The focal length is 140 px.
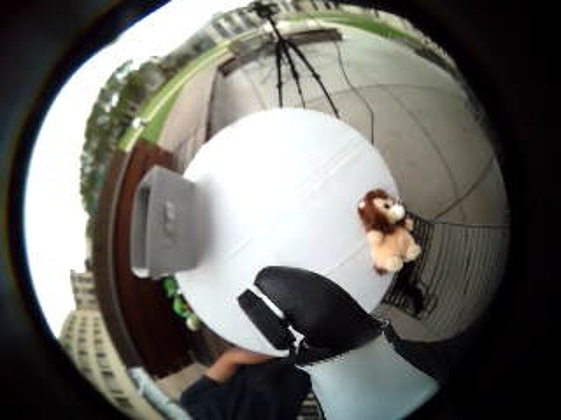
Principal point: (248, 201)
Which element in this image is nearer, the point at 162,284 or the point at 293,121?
the point at 293,121

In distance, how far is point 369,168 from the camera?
0.23 meters

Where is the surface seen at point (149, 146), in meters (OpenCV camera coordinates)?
(-1.170, -0.650, 1.298)

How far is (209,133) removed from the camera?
4.489 ft

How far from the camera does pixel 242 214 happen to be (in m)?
0.36

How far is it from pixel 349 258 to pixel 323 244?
0.07 metres

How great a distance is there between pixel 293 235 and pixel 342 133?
28.3 centimetres

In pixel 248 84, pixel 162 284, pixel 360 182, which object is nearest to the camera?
pixel 360 182

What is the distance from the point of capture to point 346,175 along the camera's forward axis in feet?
0.85

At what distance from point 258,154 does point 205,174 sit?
0.21 metres

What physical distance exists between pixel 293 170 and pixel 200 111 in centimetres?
182.2

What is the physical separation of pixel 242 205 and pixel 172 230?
0.779 ft

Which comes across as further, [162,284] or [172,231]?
[162,284]

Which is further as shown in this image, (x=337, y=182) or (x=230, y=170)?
(x=230, y=170)

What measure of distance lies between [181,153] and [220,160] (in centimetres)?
123.5

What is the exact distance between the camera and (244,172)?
388mm

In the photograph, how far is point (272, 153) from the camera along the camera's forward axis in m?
0.36

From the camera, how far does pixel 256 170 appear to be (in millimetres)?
369

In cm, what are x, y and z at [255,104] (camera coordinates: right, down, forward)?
(7.7, -133.0, 160.5)

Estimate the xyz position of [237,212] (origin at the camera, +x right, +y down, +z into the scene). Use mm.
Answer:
(-32, 31, 367)

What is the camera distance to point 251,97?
5.590 feet

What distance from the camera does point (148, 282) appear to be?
2.836 feet

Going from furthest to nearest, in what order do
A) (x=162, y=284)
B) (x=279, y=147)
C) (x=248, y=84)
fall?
(x=248, y=84) > (x=162, y=284) > (x=279, y=147)
